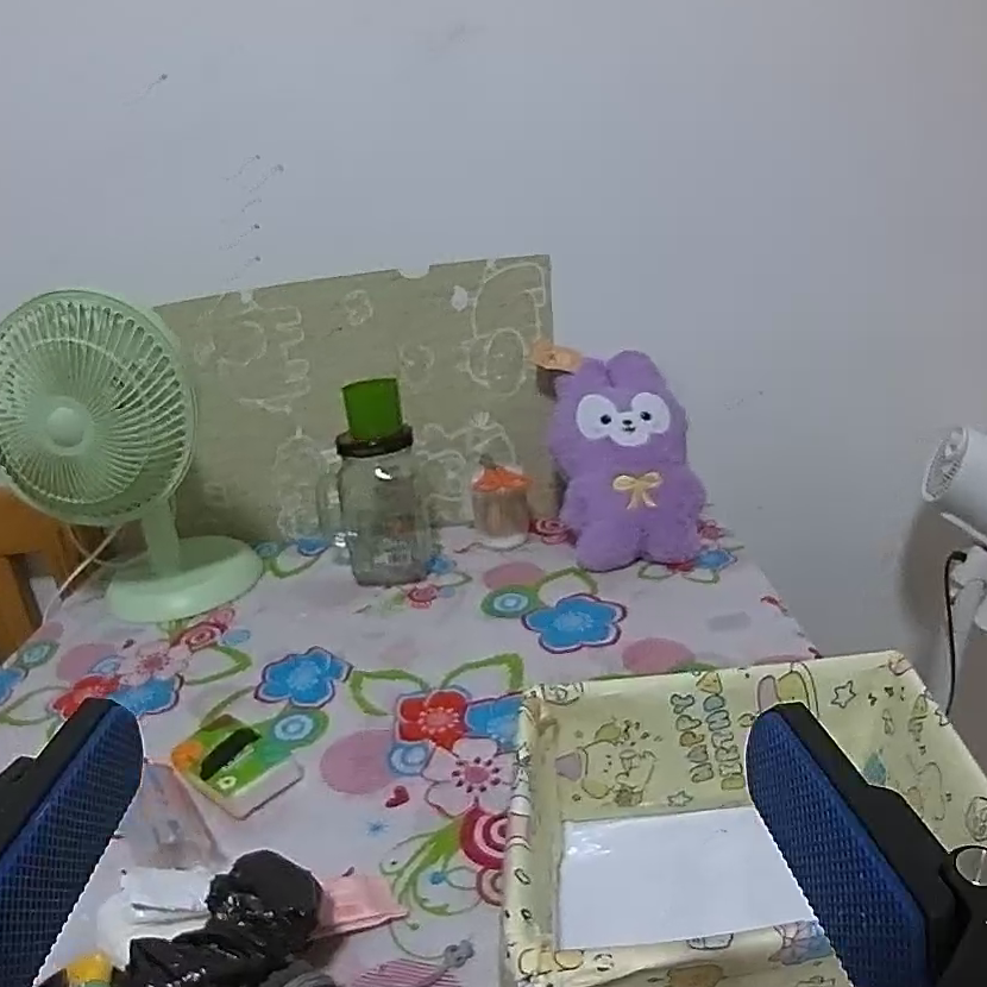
1. When shrinking the frame from the left edge only, which survives the crop longest, the green desk fan at pixel (81, 389) or the purple plush rabbit at pixel (616, 438)?
The purple plush rabbit.
2. If a visual-servo error is the purple plush rabbit at pixel (616, 438)'s pixel position minus the green desk fan at pixel (81, 389)'s, does the x part of that error point left or right?
Right.
